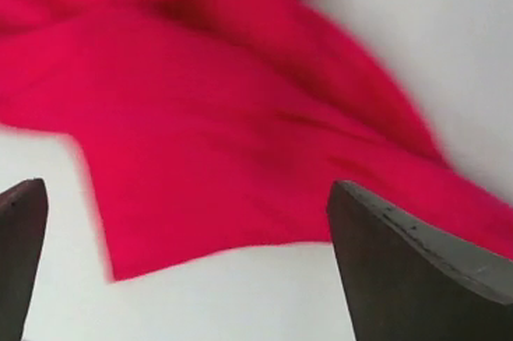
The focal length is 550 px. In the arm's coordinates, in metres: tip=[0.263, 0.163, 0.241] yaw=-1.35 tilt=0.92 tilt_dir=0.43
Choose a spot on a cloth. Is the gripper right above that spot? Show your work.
Cloth: pixel (217, 104)
Going straight down, the gripper lands at: (281, 154)
Gap right in the picture ≈ -0.042 m
Gap up in the picture ≈ 0.033 m
Picture right, in the arm's axes = (cos(yaw), sin(yaw)) = (cos(-1.35), sin(-1.35)) = (0.219, -0.976)
Picture up, in the arm's axes = (-sin(yaw), cos(yaw)) = (0.976, 0.219)
Move = gap right × picture right + gap up × picture up = -0.042 × (0.219, -0.976) + 0.033 × (0.976, 0.219) = (0.023, 0.048) m
New position = tip + move = (0.263, 0.163) + (0.023, 0.048) = (0.286, 0.211) m
Distance to move = √(0.023² + 0.048²) = 0.053 m
Lined up (within 0.02 m)? 0.053 ≥ 0.02, so no
